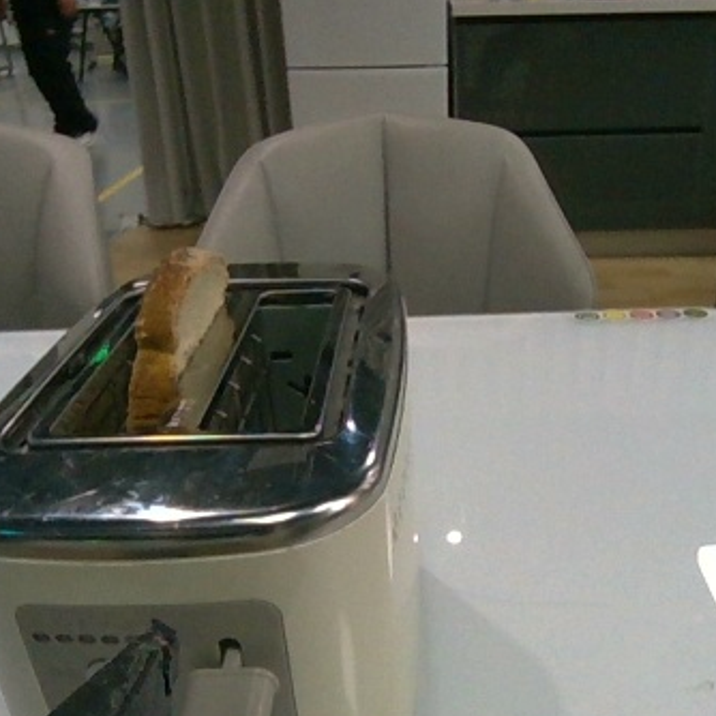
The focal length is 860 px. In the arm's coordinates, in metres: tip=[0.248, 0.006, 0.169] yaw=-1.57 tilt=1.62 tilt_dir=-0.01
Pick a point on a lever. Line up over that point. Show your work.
Lever: at (230, 704)
Where the gripper would land: below the picture
Gap right in the picture: about -0.068 m
Gap up in the picture: about 0.110 m
Picture right, in the arm's axes = (cos(yaw), sin(yaw)) = (cos(-1.57), sin(-1.57)) = (0.001, -1.000)
Picture up, in the arm's axes = (-sin(yaw), cos(yaw)) = (1.000, 0.001)
Move = gap right * picture right + gap up * picture up = -0.068 * (0.001, -1.000) + 0.110 * (1.000, 0.001) = (0.110, 0.068) m
Target = tip + move = (0.248, 0.006) + (0.110, 0.068) = (0.358, 0.074) m
Length of the move = sqrt(0.110^2 + 0.068^2) = 0.129 m
Lined up already (within 0.02 m)? 0.129 >= 0.02, so no
